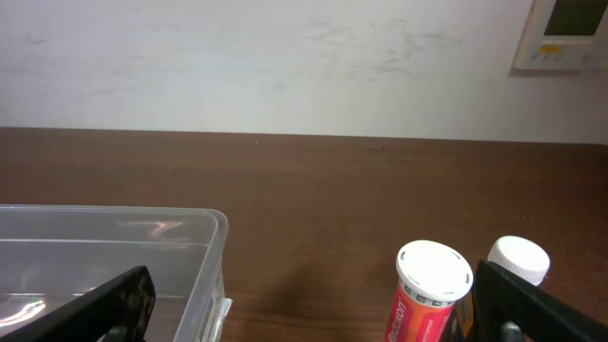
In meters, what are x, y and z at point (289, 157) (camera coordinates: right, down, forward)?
(-0.021, -0.022, 0.546)

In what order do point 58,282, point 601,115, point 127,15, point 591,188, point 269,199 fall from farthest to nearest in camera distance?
point 601,115, point 127,15, point 591,188, point 269,199, point 58,282

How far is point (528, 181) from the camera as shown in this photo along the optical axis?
47.9 centimetres

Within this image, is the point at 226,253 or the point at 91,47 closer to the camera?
the point at 226,253

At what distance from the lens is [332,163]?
20.70 inches

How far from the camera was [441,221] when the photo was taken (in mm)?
391

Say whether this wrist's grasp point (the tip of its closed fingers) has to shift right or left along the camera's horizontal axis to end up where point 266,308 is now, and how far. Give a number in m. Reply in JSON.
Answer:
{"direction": "left", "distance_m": 0.031}

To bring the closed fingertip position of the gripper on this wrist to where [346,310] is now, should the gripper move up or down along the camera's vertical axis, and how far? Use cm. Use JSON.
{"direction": "down", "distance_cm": 9.3}

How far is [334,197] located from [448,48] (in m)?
0.361

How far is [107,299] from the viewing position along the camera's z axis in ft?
0.234

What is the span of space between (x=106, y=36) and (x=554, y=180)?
0.813 m

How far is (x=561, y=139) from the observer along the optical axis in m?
0.625

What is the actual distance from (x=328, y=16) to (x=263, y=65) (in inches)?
5.72

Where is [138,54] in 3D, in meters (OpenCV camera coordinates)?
(-0.310, -0.219, 0.581)

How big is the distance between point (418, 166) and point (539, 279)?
349 millimetres

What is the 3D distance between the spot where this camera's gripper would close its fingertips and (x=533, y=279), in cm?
16.4

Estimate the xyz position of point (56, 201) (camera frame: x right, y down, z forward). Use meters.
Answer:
(-0.336, 0.044, 0.419)

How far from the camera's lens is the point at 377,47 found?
564 millimetres

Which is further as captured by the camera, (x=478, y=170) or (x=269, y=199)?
(x=478, y=170)

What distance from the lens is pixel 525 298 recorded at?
69mm

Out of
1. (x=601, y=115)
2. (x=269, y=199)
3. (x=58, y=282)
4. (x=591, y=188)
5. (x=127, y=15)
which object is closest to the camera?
(x=58, y=282)

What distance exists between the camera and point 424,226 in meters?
0.383

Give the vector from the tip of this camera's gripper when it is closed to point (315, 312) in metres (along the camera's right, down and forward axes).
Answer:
(0.013, 0.093, 0.182)

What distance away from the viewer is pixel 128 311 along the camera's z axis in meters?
0.076

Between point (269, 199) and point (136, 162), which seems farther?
point (136, 162)

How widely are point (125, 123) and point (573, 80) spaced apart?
88.6 cm

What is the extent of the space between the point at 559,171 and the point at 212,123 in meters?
0.638
